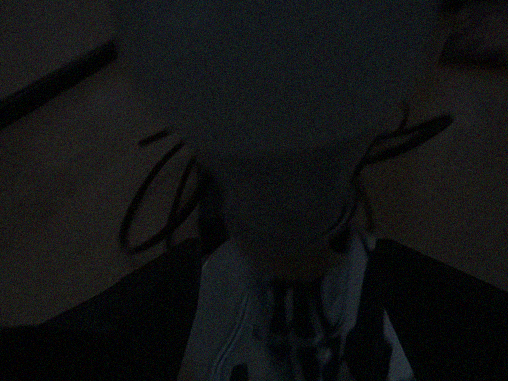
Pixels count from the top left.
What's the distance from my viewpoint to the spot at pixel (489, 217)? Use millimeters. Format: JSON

{"estimate_mm": 181}

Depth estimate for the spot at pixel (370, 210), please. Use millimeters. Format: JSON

{"estimate_mm": 198}

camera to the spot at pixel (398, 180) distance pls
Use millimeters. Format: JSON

{"estimate_mm": 212}

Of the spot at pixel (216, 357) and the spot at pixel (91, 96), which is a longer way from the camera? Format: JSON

{"estimate": "spot at pixel (91, 96)"}

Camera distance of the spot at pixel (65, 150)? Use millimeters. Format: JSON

{"estimate_mm": 296}

